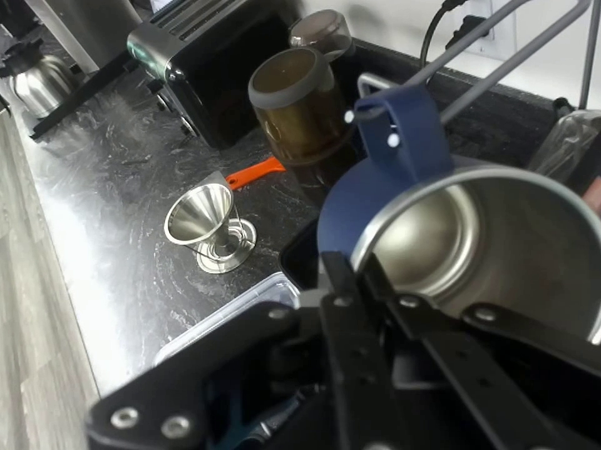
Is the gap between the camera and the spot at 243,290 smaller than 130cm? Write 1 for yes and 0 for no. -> 1
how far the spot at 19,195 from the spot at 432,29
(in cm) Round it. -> 332cm.
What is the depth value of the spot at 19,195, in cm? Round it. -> 305cm.
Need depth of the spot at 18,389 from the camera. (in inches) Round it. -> 76in.
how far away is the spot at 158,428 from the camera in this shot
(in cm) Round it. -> 8cm.
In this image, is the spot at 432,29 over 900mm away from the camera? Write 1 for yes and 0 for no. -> 0
